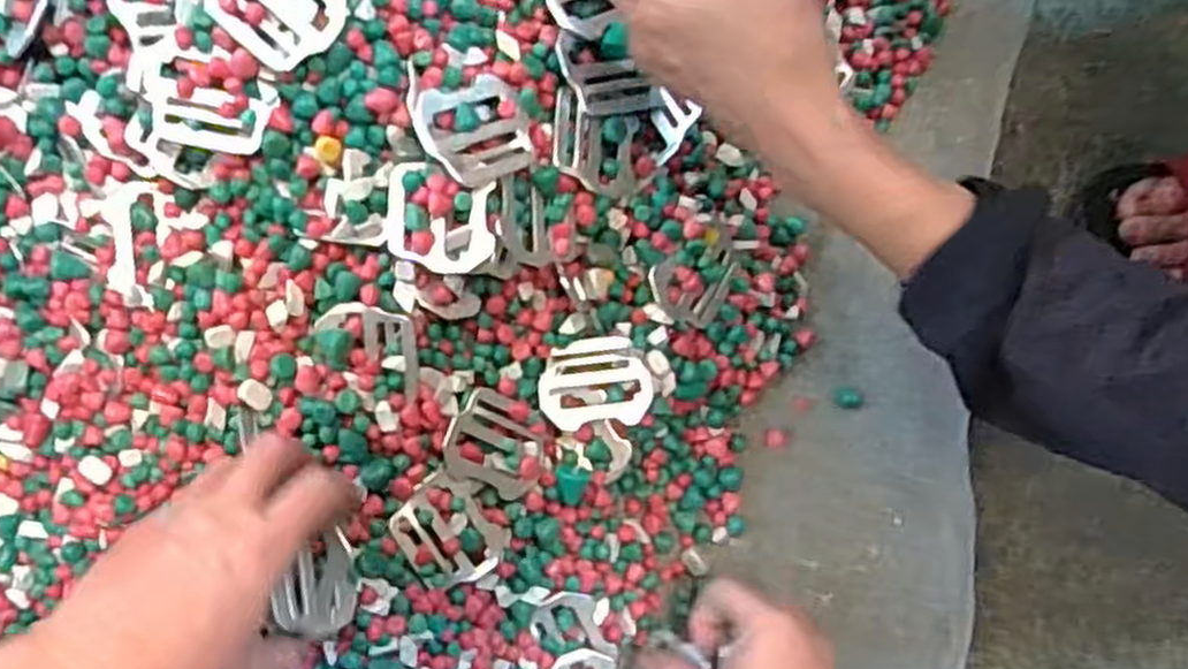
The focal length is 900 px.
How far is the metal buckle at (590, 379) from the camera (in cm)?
47.4
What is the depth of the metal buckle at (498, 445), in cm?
46.3
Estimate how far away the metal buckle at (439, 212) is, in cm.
41.7
